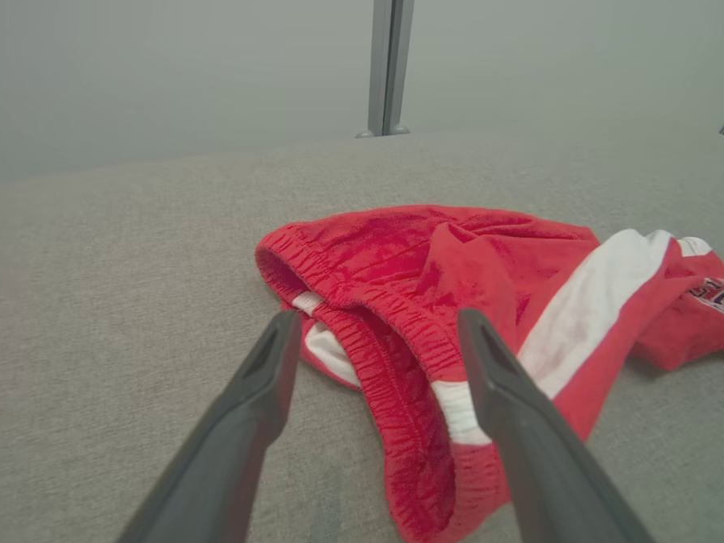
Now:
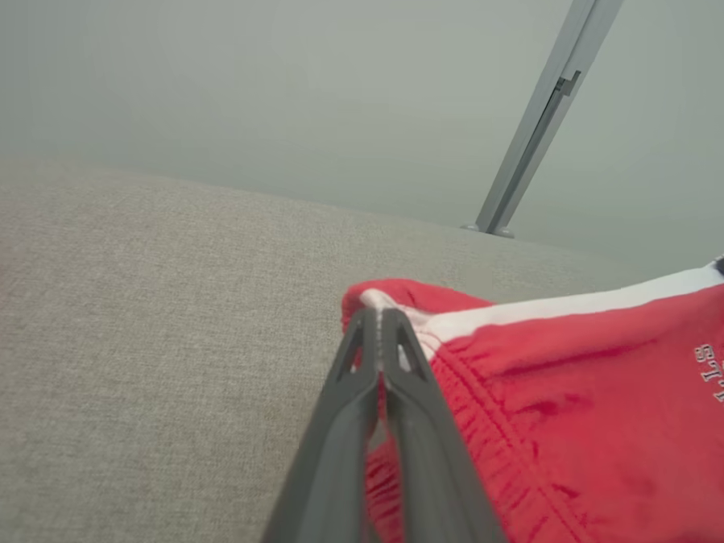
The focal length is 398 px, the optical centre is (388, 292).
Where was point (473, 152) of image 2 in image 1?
[339, 60]
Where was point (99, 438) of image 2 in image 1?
[29, 374]
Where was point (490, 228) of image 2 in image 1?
[384, 129]
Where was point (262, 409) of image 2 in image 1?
[144, 325]
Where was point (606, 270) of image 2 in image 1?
[457, 141]
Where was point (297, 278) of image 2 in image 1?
[162, 227]
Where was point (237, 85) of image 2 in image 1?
[84, 62]
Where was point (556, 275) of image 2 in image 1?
[404, 159]
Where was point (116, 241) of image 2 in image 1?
[5, 243]
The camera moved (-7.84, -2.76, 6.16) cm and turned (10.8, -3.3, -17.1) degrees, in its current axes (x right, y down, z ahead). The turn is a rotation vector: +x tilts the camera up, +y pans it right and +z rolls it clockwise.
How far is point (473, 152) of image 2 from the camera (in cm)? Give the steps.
Match in image 1: (339, 60)
Lens distortion: small
Without the rotation = (339, 60) rotated by (-10.8, 3.3, 17.1) degrees = (419, 150)
Disparity in x = 419 − 473 = -54 px
Pixels from centre = 419 − 388 = 31 px
Depth = (focal length × move right − pixels from centre × move ahead) ÷ disparity = (398 × (-7.84) − 31 × 6.16) ÷ (-54) = (-3120.32 − 190.96) ÷ (-54) = -3311.28 ÷ (-54) = 61.3 cm
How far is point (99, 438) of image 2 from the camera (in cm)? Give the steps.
Match in image 1: (29, 374)
Lens distortion: too large to triangulate
Depth by eye ≈ 13.8 cm
